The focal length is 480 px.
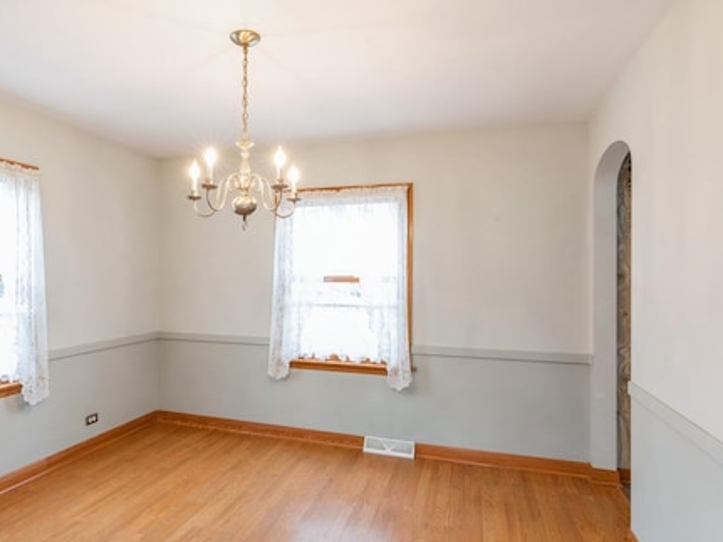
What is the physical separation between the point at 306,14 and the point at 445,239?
2.23 metres

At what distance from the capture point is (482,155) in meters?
3.95

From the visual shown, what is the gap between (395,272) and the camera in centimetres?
396

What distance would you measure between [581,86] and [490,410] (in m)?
2.35

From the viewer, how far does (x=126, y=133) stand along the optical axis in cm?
373

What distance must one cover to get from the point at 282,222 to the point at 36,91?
6.73 feet

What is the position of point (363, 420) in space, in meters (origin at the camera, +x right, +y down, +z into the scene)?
(-0.01, 1.28, 4.09)

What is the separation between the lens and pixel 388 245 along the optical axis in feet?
13.1

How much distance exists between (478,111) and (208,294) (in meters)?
2.81

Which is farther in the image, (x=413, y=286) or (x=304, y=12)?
(x=413, y=286)

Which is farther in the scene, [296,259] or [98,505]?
[296,259]

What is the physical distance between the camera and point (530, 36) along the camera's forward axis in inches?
97.5

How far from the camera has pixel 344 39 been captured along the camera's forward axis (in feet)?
7.86

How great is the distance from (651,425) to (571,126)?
2.26m

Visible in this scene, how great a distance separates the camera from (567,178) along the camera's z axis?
12.5 ft

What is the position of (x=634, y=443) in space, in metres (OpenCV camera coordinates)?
(1.42, 0.92, 2.73)

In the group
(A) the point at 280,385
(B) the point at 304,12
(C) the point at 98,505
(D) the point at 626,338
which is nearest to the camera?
(B) the point at 304,12

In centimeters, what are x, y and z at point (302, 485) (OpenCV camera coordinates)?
(-42, 151, 329)

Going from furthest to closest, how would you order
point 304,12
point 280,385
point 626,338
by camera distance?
point 280,385 → point 626,338 → point 304,12

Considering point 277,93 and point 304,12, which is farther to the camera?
point 277,93

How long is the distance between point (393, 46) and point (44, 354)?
9.90 ft

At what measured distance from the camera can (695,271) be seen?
6.62 ft

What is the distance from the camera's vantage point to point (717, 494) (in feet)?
6.08
